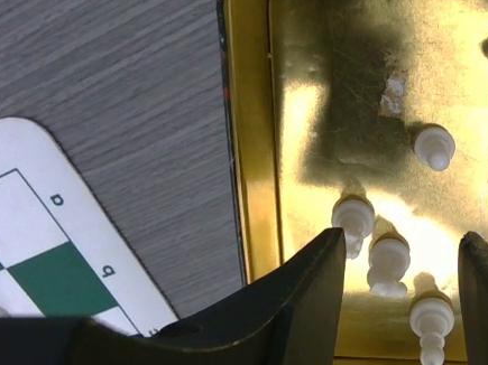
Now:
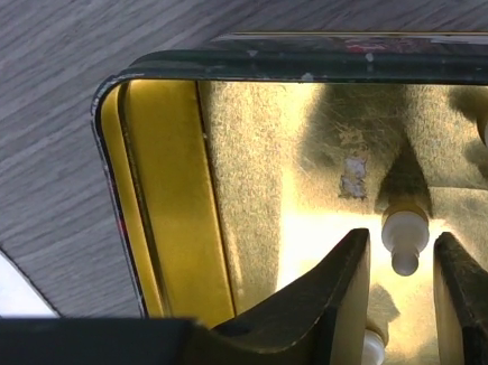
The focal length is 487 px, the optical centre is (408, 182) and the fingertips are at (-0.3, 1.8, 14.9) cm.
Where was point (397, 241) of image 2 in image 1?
[430, 147]
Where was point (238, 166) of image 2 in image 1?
[297, 80]
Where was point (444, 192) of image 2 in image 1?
[469, 111]
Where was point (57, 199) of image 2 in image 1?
[129, 116]
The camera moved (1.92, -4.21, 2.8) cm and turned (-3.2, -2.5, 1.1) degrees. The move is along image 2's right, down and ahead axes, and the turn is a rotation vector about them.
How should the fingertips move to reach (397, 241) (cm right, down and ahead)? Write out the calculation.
Same point in image 1: (430, 147)
Lens distortion: small
Without the rotation = (430, 147) rotated by (3.2, 2.5, -1.1) degrees = (451, 119)
Parallax in y = 119 - 241 = -122 px
Pixels from centre = 119 - 182 = -63 px
Depth = (focal length · move down - pixels from centre · move ahead) / parallax = (487 · (-4.21) - (-63) · 2.8) / (-122) = (-2050.27 - (-176.4)) / (-122) = -1873.87 / (-122) = 15.4 cm
Right of the camera = (x - centre x) · depth / focal length = (397 - 408) · 15.4 / 487 = -0.3 cm
Down from the camera = (y - centre y) · depth / focal length = (241 - 182) · 15.4 / 487 = 1.9 cm
From the fingertips = (right, down, depth) - fingertips = (-0.3, 1.9, 15.4) - (-0.3, 1.8, 14.9) = (0.0, 0.1, 0.5) cm
Is that point where the fingertips would close? yes
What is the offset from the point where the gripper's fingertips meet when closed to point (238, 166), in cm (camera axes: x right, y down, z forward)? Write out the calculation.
Same point in image 1: (297, 80)
Lens distortion: small
Without the rotation = (297, 80) rotated by (3.2, 2.5, -1.1) degrees = (316, 54)
Parallax in y = 54 - 166 = -112 px
Pixels from centre = 54 - 182 = -128 px
Depth = (focal length · move down - pixels from centre · move ahead) / parallax = (487 · (-4.21) - (-128) · 2.8) / (-112) = (-2050.27 - (-358.4)) / (-112) = -1691.87 / (-112) = 15.1 cm
Right of the camera = (x - centre x) · depth / focal length = (238 - 408) · 15.1 / 487 = -5.3 cm
Down from the camera = (y - centre y) · depth / focal length = (166 - 182) · 15.1 / 487 = -0.5 cm
From the fingertips = (right, down, depth) - fingertips = (-5.3, -0.5, 15.1) - (-0.3, 1.8, 14.9) = (-5.0, -2.3, 0.2) cm
Is that point where the fingertips would close? no
